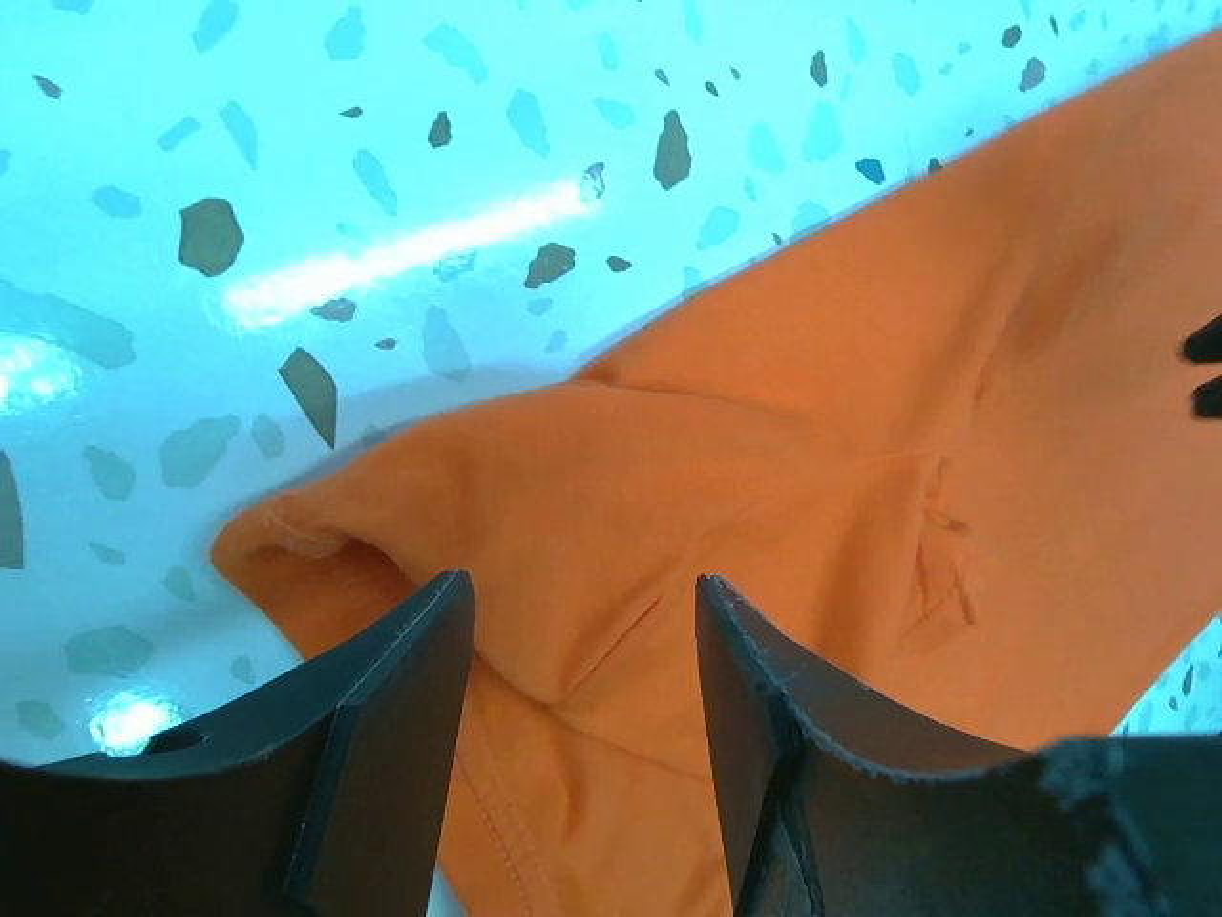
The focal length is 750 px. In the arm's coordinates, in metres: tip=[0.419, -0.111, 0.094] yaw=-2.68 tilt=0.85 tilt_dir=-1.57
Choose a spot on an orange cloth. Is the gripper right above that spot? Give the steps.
Orange cloth: at (919, 428)
Where the gripper would land: (485, 531)
Offset right in the image ≈ 0.180 m
Offset up in the image ≈ 0.023 m
Image right, in the arm's axes = (cos(yaw), sin(yaw)) = (cos(-2.68), sin(-2.68)) = (-0.895, -0.445)
Image up, in the arm's axes = (-sin(yaw), cos(yaw)) = (0.445, -0.895)
Move = offset right × image right + offset up × image up = 0.180 × (-0.895, -0.445) + 0.023 × (0.445, -0.895) = (-0.151, -0.101) m
Target = tip + move = (0.419, -0.111) + (-0.151, -0.101) = (0.268, -0.212) m
Length of the move = √((-0.151)² + (-0.101)²) = 0.182 m
Lined up (within 0.02 m)? 0.182 ≥ 0.02, so no
